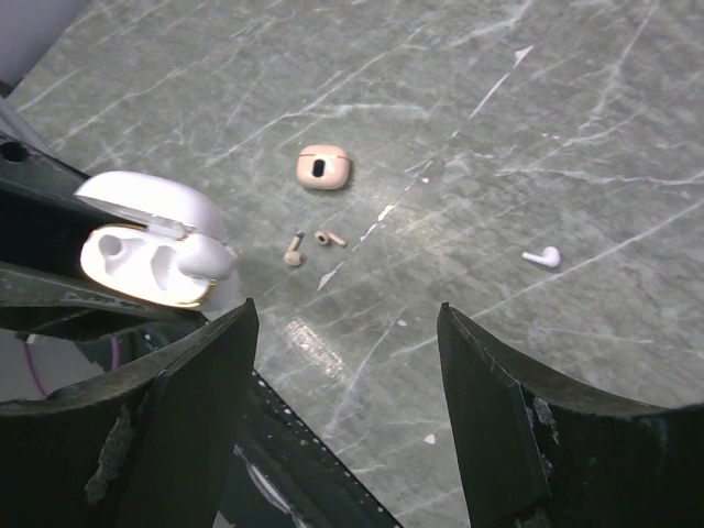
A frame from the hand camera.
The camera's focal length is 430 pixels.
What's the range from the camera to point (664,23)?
41.0 cm
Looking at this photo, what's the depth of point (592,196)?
39.6 cm
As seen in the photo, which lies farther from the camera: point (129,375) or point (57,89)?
point (57,89)
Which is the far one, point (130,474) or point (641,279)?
point (641,279)
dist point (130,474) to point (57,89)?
65.6 cm
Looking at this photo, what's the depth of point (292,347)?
43.0 cm
